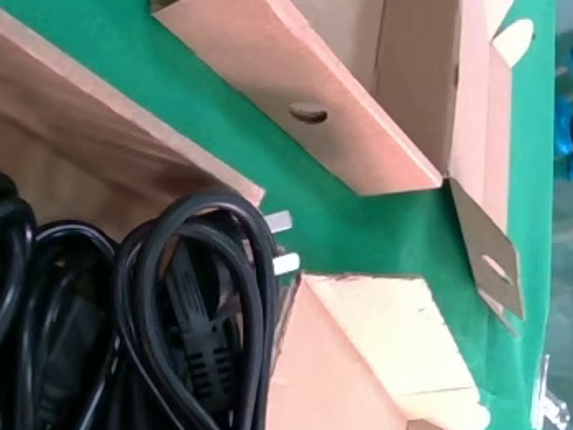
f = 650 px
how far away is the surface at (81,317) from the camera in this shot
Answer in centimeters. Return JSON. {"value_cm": 19.4}
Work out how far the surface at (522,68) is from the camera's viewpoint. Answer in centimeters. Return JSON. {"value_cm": 66.4}
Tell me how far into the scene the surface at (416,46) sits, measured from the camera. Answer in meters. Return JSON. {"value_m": 0.409}
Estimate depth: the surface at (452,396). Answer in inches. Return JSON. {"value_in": 14.4}
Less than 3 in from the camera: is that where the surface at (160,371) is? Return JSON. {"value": false}
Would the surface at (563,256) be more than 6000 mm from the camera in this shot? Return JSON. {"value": false}
